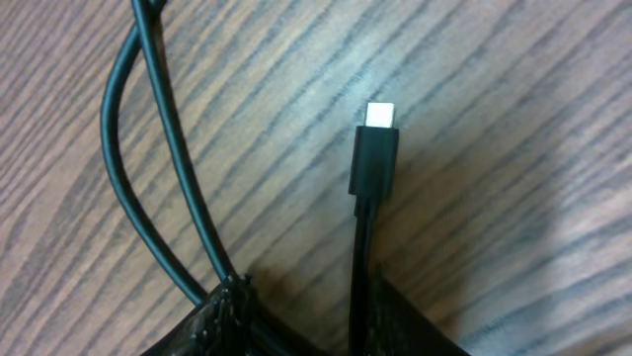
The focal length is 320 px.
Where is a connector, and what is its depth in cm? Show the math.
Pixel: (376, 134)
Opposite edges: (369, 198), (381, 103)
Apparent span = √((381 - 369)² + (198 - 103)²) = 96 px
Actual span ≈ 2.9 cm
Depth = focal length · actual span / apparent span = 320 · 2.9 / 96 = 9.7 cm
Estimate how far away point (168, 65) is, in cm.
11.3
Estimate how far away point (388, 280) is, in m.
0.099
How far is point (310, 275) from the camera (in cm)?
10.5
